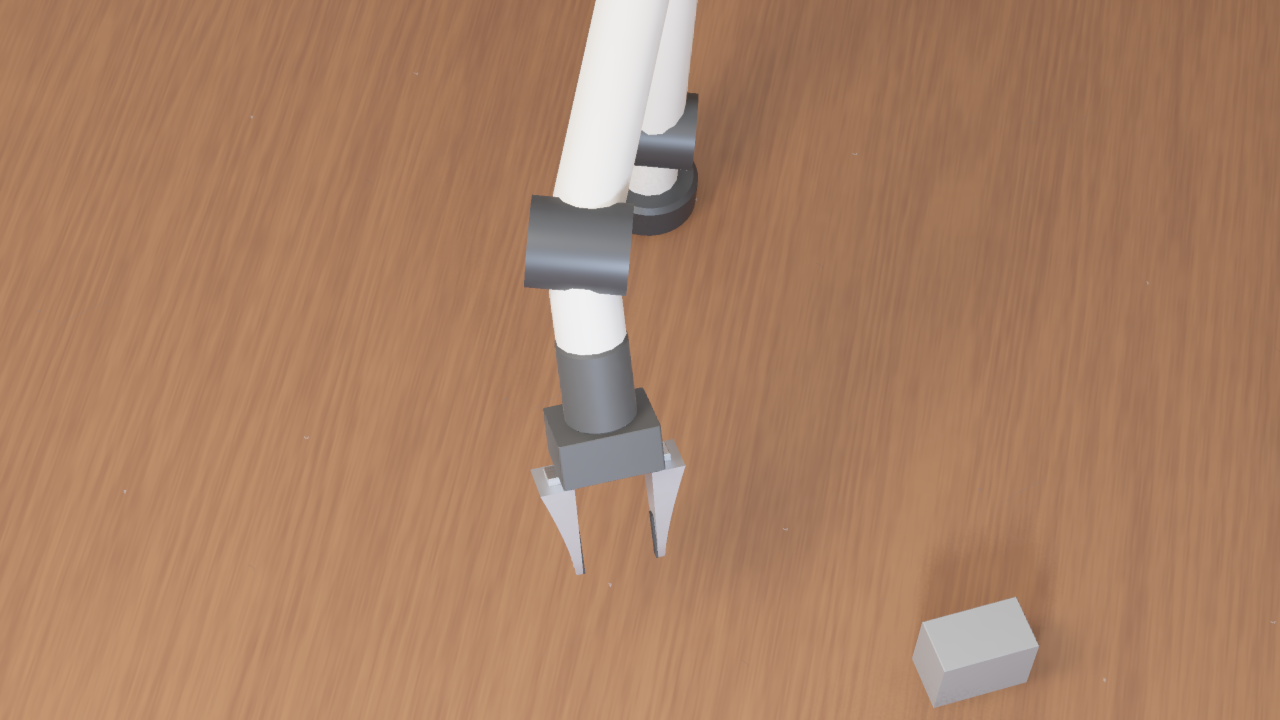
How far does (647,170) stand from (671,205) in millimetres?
40

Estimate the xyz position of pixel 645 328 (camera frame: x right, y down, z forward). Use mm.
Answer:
(4, -25, 2345)

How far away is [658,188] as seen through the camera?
237.1 cm

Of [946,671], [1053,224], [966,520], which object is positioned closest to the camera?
[946,671]

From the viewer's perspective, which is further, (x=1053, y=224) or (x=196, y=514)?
(x=1053, y=224)

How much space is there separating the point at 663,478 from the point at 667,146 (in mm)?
373

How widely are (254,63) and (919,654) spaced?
762 mm

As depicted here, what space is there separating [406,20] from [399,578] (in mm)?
544

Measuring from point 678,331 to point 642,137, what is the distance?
0.16 m

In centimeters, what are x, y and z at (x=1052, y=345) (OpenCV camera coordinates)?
(32.7, -1.2, 236.0)

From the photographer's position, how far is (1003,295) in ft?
7.83

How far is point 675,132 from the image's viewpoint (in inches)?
91.10

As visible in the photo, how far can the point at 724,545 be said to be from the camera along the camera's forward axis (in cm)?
223.6

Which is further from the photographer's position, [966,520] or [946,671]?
[966,520]

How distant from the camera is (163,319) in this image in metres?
2.32

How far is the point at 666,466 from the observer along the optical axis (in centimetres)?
203.7

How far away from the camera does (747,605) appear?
86.93 inches

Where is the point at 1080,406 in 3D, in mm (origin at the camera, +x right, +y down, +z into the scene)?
(345, 36, 2328)

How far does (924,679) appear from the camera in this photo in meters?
2.17

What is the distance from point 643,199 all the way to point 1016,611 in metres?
0.47

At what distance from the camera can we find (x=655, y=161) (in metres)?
2.33

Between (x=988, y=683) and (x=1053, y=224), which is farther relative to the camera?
(x=1053, y=224)

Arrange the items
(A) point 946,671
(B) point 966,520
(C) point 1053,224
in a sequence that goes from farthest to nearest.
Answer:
(C) point 1053,224 → (B) point 966,520 → (A) point 946,671
